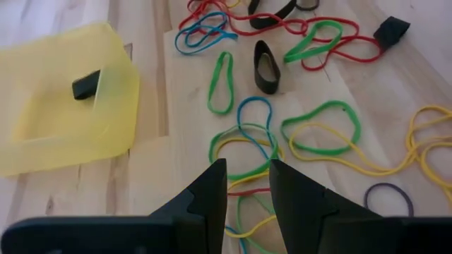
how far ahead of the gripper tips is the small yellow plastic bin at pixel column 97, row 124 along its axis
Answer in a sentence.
Moving straight along its axis, the tool tip reaches the level of the small yellow plastic bin at pixel column 97, row 124 after 7.4cm.
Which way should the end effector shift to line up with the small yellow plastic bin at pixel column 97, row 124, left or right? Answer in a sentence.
The side of the gripper that the small yellow plastic bin at pixel column 97, row 124 is on is the left.
